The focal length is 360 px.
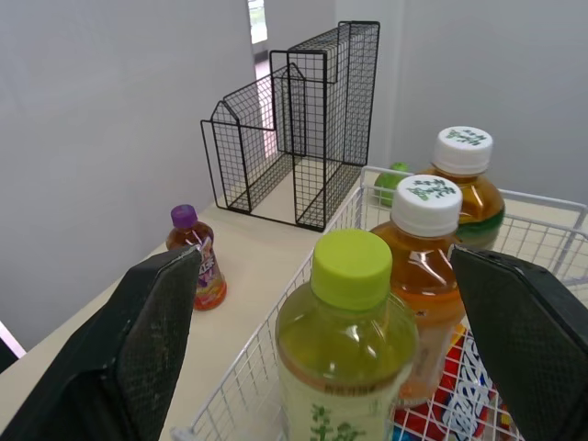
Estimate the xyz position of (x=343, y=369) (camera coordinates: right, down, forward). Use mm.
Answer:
(18, 59, 142)

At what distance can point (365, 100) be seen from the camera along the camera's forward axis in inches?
30.29

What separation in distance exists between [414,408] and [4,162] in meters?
0.628

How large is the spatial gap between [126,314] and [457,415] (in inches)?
11.83

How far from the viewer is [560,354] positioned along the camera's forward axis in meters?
0.061

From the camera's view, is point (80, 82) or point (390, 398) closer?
point (390, 398)

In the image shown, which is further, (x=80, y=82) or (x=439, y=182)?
(x=80, y=82)

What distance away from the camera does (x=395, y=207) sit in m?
0.170

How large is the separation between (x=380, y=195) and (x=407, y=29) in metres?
0.688

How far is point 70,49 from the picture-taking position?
55.8 cm

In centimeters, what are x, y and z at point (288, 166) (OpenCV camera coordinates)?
(-1.8, -11.9, 81.5)

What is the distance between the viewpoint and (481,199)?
0.708ft

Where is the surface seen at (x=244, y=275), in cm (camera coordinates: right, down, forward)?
(-7.9, 8.5, 55.4)

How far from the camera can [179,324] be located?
8.1 centimetres

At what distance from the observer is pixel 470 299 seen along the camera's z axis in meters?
0.091

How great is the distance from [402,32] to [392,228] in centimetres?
106.4

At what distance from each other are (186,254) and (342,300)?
68 mm

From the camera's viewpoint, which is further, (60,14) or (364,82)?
(364,82)

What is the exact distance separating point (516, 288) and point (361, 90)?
750 mm

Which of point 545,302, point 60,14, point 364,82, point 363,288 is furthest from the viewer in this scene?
point 364,82

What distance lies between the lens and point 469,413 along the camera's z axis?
281 millimetres

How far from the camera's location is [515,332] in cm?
7.2

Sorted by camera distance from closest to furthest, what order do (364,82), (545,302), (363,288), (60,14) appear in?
(545,302), (363,288), (60,14), (364,82)
